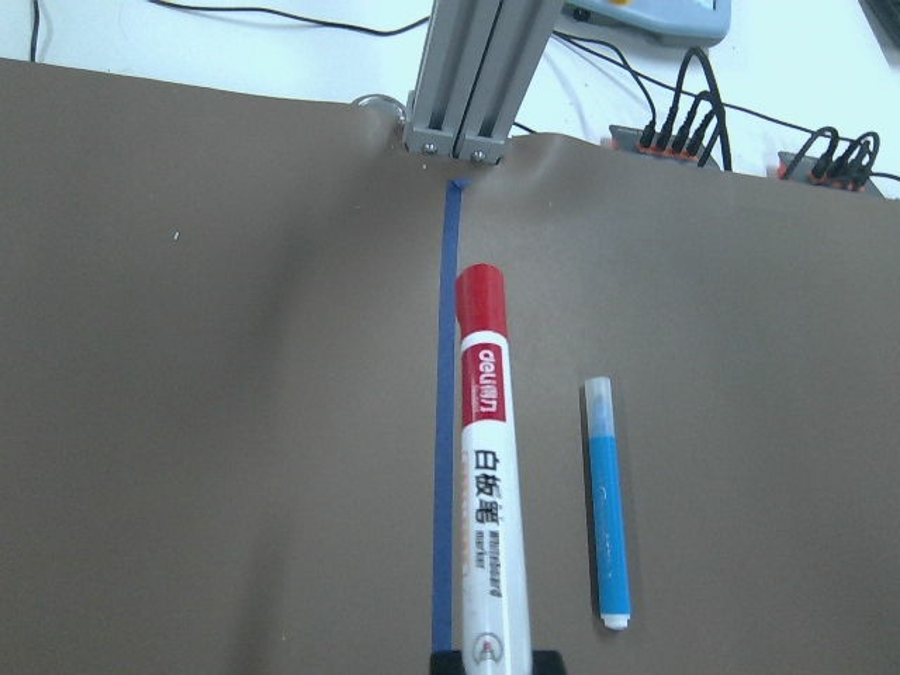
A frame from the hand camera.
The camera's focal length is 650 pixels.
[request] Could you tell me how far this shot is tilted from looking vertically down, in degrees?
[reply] 26
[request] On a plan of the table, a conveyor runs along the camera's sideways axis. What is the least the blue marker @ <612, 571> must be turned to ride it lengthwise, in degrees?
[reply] 89
